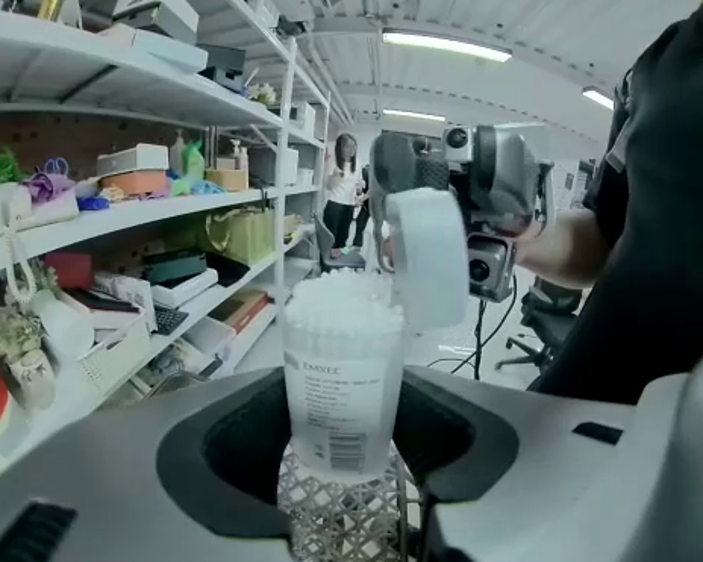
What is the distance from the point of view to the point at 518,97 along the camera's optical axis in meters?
2.507

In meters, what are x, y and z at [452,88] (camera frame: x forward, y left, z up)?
(2.826, -1.704, 3.084)

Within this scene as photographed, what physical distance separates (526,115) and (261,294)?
17.140ft

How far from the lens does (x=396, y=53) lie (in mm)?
2093

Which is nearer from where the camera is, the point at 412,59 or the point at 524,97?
the point at 412,59

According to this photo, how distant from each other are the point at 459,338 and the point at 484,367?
36.1 centimetres

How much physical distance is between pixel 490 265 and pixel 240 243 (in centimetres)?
116.9

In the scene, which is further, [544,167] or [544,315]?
[544,315]

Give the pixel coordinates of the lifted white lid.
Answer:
(428, 256)

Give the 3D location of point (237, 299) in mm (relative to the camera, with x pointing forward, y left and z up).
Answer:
(1445, 765, -134)

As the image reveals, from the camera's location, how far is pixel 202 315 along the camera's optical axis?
2.649 feet

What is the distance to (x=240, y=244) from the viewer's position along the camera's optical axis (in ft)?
3.595

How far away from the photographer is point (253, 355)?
1404 millimetres

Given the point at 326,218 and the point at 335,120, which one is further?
the point at 335,120

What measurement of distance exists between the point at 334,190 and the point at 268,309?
1343mm

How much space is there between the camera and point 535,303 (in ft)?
3.971

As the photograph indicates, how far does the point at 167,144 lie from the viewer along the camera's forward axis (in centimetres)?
94.5

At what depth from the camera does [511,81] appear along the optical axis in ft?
6.945
